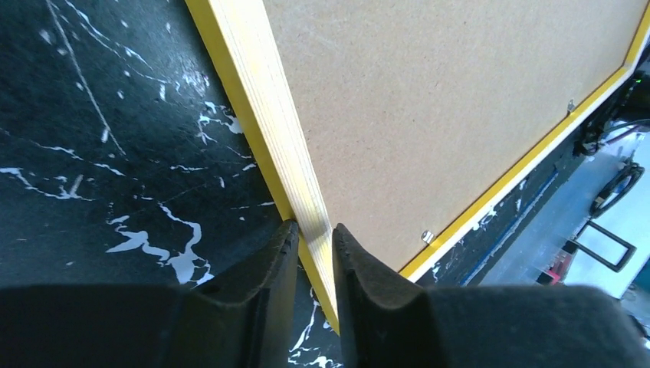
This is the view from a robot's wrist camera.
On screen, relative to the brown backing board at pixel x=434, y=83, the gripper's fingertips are lower.
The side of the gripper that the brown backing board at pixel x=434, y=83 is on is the right.
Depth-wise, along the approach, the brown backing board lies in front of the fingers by 7.6cm.
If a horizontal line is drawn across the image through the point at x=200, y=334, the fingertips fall above it.
